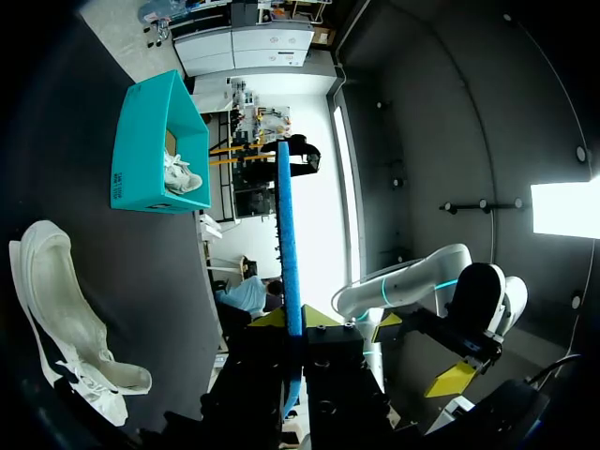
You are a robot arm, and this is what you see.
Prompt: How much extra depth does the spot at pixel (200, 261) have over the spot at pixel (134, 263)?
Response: 508 millimetres.

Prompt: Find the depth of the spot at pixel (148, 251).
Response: 403 millimetres.

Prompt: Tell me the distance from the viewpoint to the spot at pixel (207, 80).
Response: 2137 millimetres.

